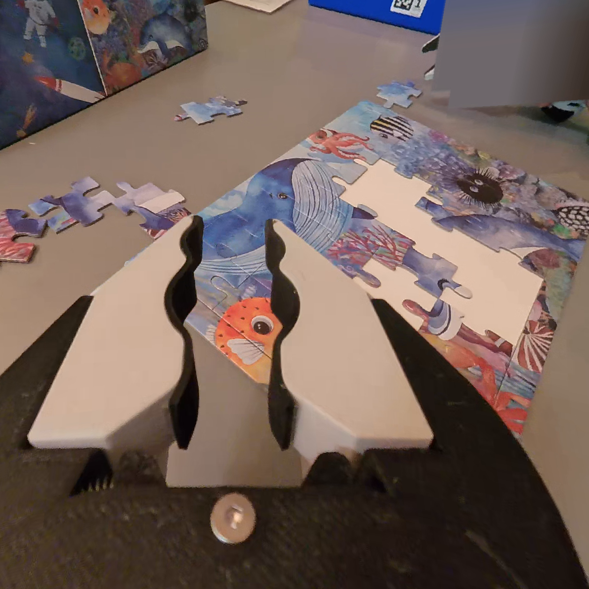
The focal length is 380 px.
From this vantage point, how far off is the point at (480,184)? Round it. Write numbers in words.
thirty-three centimetres
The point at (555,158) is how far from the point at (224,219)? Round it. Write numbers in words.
thirty-two centimetres
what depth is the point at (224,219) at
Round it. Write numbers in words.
twenty-five centimetres
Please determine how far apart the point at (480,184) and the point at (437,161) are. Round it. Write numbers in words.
four centimetres
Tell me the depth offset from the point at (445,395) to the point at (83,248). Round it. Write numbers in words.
thirteen centimetres
